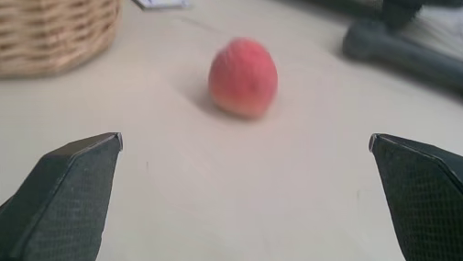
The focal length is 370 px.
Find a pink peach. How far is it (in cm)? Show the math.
Pixel: (242, 74)
Edges: (211, 65), (277, 89)
Size in pixels = sqrt((277 - 211)^2 + (89 - 65)^2) = 70 px
True size: about 5.7 cm
Depth = focal length * true size / size in pixels = 370 * 5.7 / 70 = 30.1 cm
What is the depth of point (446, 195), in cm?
7.0
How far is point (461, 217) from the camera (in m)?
0.065
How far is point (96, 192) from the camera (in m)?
0.083
